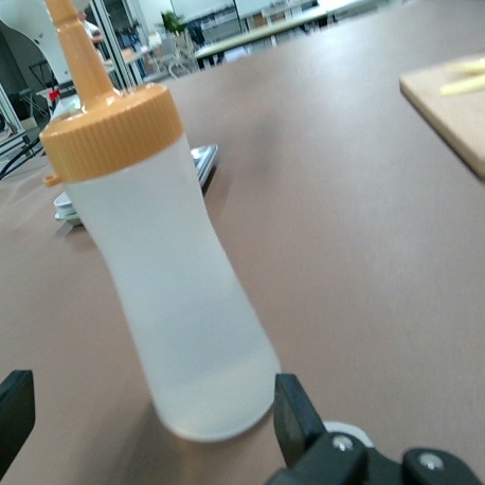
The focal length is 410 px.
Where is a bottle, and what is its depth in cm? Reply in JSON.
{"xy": [120, 157], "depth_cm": 13.6}
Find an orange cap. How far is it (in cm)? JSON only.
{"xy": [122, 129], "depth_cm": 13.3}
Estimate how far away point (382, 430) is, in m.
0.174
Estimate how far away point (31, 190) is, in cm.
77.9
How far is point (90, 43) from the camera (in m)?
0.147
